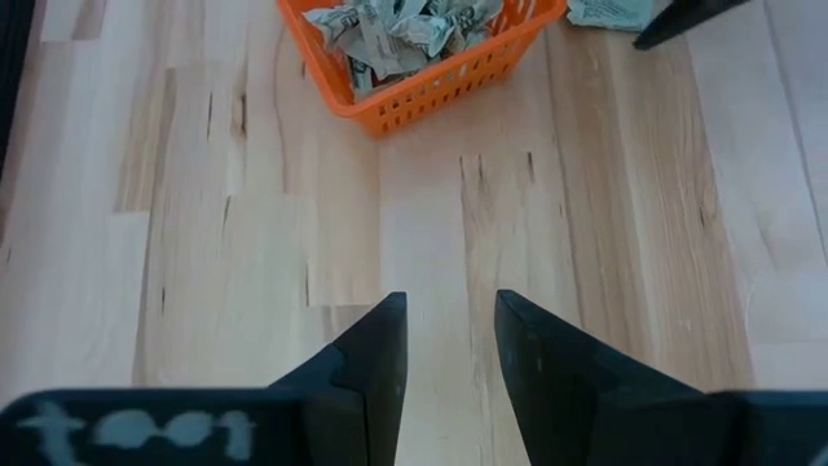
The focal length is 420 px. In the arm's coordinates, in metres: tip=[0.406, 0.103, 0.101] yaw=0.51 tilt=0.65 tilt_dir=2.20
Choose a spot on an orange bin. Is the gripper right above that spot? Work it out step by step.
Orange bin: pixel (404, 102)
Where the gripper would land: (457, 336)
Error right in the picture: about -0.022 m
Error up in the picture: about 0.105 m
Picture right, in the arm's axes = (cos(yaw), sin(yaw)) = (cos(0.51), sin(0.51)) = (0.873, 0.488)
Picture up, in the arm's axes = (-sin(yaw), cos(yaw)) = (-0.488, 0.873)
Move = error right * picture right + error up * picture up = -0.022 * (0.873, 0.488) + 0.105 * (-0.488, 0.873) = (-0.070, 0.081) m
Goal = tip + move = (0.406, 0.103) + (-0.070, 0.081) = (0.336, 0.184) m
Distance to move = sqrt((-0.070)^2 + 0.081^2) = 0.107 m
Lined up (within 0.02 m)? 0.107 >= 0.02, so no
